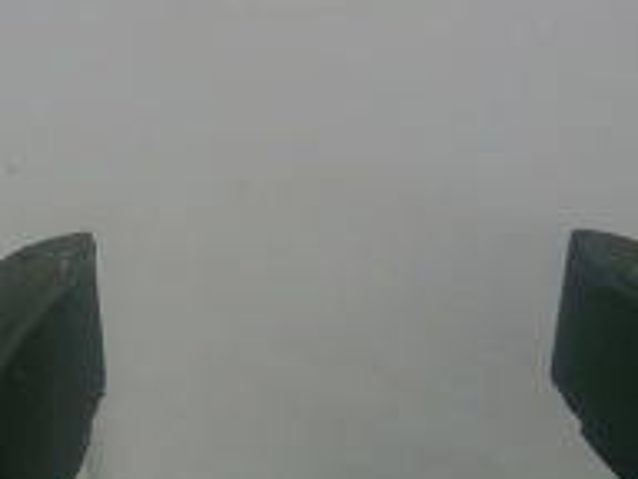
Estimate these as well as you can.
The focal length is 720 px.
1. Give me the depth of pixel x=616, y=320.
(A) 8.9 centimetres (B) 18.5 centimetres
A
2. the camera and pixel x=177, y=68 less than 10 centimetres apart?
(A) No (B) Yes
A
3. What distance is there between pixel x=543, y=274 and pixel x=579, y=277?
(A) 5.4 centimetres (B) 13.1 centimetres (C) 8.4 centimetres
C
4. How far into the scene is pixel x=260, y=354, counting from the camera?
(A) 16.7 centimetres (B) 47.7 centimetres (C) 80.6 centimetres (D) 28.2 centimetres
A
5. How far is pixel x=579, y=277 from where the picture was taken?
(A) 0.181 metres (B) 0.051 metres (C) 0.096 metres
C
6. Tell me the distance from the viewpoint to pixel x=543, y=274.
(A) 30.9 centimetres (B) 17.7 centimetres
B
